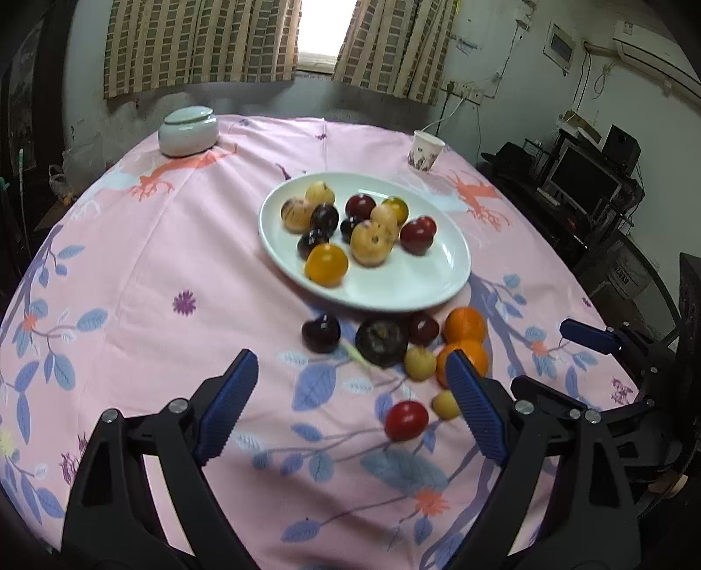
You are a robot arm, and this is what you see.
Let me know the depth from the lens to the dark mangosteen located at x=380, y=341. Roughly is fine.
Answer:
8 inches
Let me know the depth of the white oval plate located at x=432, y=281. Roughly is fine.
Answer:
12 inches
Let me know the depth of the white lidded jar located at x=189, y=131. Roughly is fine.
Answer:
16 inches
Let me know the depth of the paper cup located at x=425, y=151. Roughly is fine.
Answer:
20 inches
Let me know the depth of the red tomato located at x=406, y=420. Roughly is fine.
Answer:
7 inches
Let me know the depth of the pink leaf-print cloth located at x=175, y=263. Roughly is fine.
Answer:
10 inches
